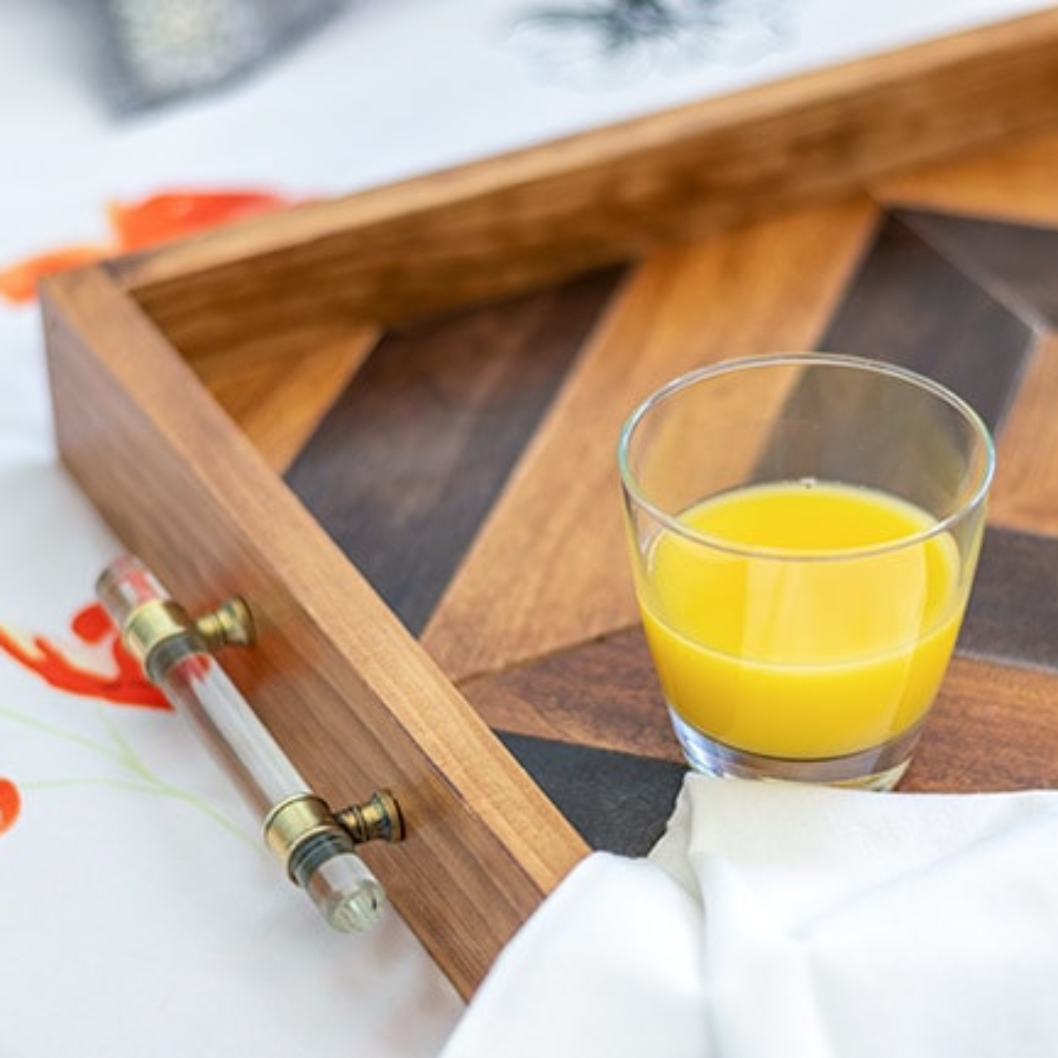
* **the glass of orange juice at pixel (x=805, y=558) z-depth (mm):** 811
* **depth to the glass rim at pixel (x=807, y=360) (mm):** 890
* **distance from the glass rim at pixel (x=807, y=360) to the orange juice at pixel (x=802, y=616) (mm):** 91
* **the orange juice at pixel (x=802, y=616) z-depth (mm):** 822
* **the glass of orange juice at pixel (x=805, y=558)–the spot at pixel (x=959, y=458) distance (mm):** 76
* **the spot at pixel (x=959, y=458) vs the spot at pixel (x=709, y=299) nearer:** spot at pixel (x=959, y=458)
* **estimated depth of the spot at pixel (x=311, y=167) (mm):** 1174
